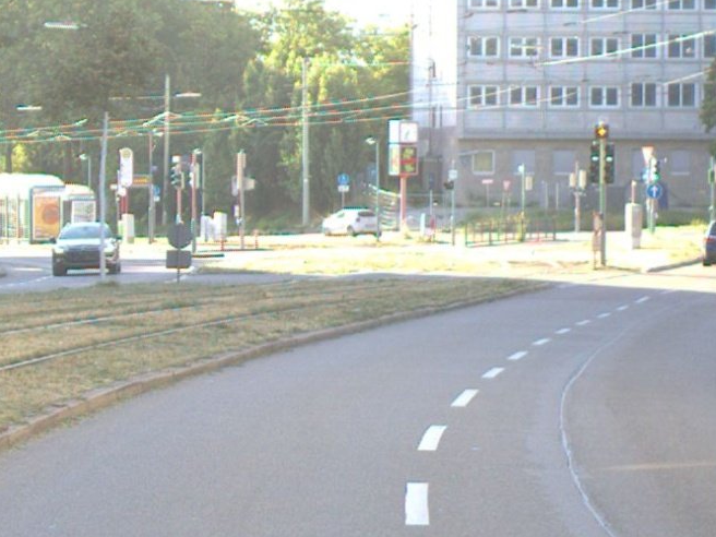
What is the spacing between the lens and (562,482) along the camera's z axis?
71.4 ft

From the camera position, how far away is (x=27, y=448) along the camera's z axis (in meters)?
23.5

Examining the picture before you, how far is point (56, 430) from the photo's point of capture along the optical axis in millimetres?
25256

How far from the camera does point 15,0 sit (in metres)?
63.6

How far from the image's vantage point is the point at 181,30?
79.4m
